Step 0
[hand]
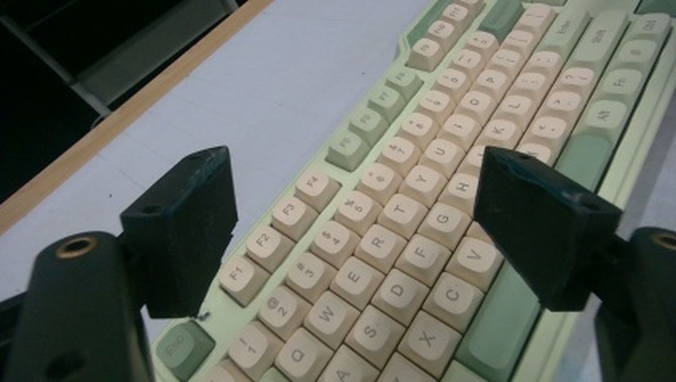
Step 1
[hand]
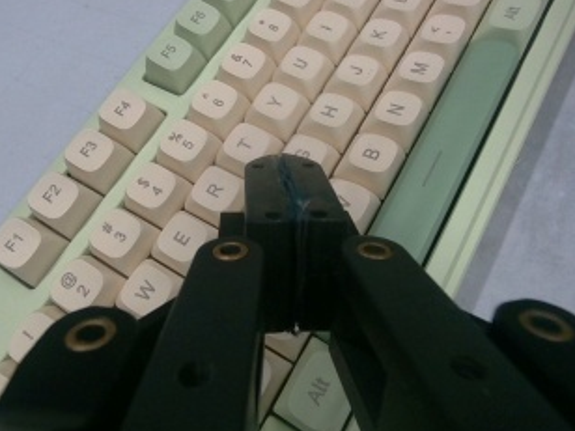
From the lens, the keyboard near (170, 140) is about 13 cm away.
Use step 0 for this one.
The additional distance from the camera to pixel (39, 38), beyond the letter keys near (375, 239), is 104 cm.
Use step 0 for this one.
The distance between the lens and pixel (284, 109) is 29 cm.
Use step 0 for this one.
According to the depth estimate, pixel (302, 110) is 28 cm from the camera.
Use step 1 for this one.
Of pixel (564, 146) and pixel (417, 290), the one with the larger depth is pixel (564, 146).
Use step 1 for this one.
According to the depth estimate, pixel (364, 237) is 8 cm from the camera.
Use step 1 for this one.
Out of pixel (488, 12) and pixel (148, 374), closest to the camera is pixel (148, 374).
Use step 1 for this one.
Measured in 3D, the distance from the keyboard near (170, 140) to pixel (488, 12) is 12 cm.
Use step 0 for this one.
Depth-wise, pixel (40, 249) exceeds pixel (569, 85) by 10 cm.
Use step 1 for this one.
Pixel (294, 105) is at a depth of 14 cm.
